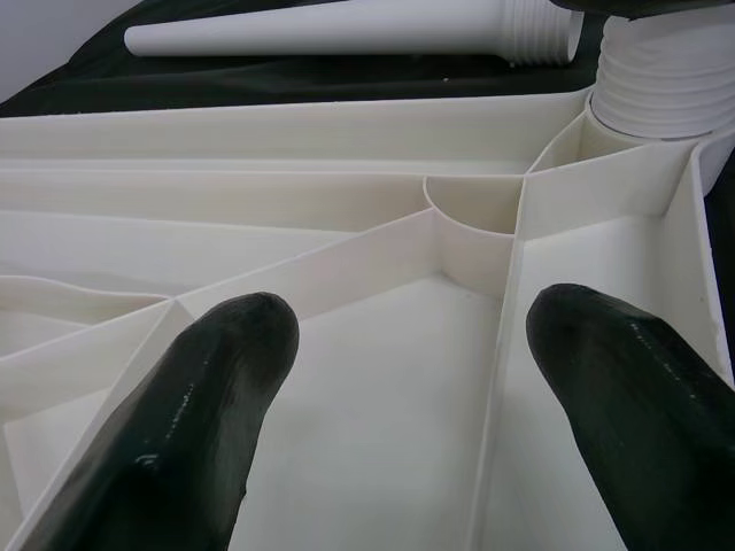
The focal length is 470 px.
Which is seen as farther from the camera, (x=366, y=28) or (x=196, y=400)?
(x=366, y=28)

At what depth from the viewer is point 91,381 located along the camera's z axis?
0.574 ft

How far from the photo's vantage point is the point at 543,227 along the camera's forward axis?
173 millimetres

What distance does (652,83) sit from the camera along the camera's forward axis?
149mm

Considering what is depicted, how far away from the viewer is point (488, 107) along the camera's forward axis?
19.8 centimetres

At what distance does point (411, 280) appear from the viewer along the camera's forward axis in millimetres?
177

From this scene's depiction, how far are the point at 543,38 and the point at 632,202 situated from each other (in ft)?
0.450

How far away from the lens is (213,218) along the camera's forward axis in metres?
0.233

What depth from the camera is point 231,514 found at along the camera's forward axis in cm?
7.2

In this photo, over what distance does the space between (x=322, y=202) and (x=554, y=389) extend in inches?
5.27

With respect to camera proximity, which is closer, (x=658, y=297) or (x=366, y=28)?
(x=658, y=297)

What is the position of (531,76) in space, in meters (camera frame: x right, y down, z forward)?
(0.090, -0.113, 0.264)

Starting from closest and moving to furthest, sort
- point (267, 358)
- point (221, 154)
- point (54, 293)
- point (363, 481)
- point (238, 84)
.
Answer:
point (267, 358), point (363, 481), point (54, 293), point (221, 154), point (238, 84)

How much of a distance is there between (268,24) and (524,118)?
0.230m

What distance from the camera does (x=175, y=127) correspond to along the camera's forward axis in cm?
25.6

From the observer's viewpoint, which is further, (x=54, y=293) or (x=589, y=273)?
(x=54, y=293)

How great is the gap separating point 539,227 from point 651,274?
40mm

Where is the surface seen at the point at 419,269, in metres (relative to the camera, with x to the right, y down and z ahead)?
(0.018, -0.002, 0.175)

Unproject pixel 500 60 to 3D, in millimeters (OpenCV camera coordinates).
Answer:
(78, -131, 284)

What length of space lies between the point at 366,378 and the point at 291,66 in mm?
279

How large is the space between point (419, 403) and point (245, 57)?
334 mm

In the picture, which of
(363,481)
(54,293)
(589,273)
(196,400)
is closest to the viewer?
(196,400)

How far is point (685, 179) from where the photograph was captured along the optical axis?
15.1 centimetres
